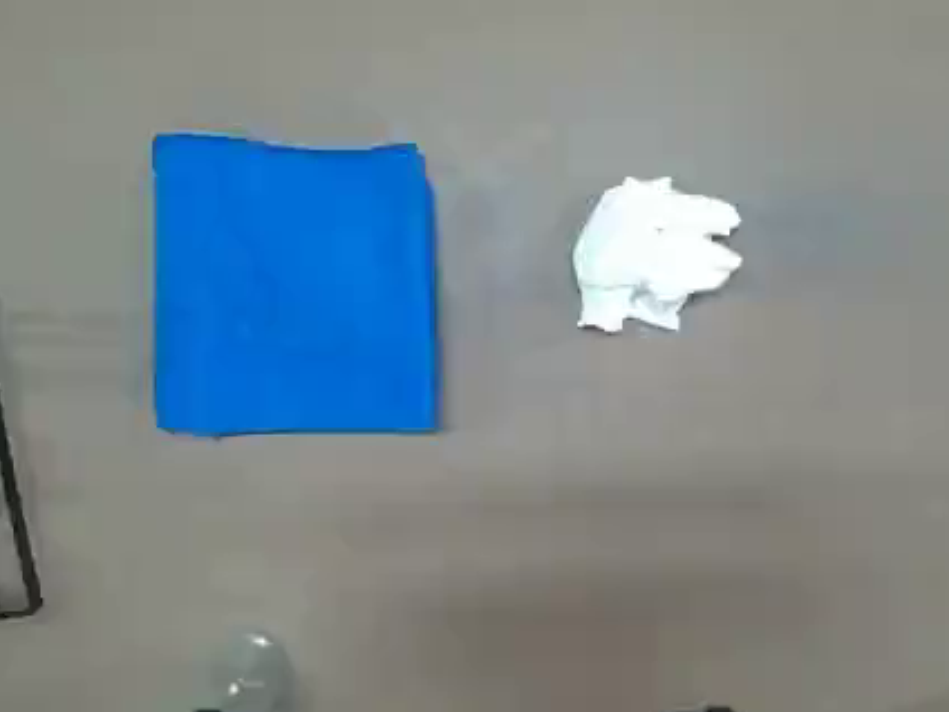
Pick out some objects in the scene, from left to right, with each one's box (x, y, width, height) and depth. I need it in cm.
1. blue folded cloth: [152, 134, 287, 303], 56.5 cm
2. crumpled white tissue: [573, 177, 168, 157], 55.5 cm

